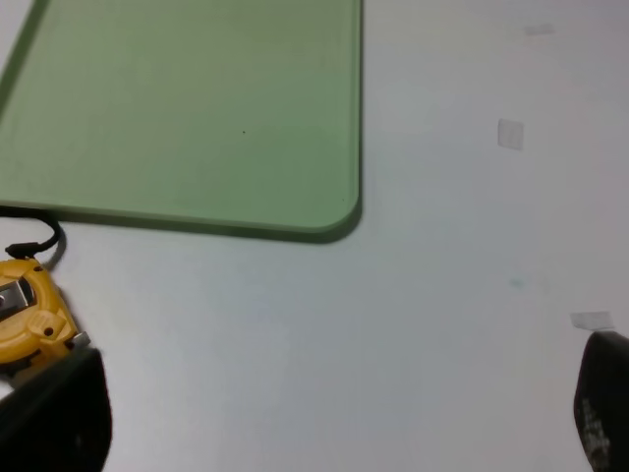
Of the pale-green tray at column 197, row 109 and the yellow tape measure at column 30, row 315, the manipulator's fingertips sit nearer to the yellow tape measure.
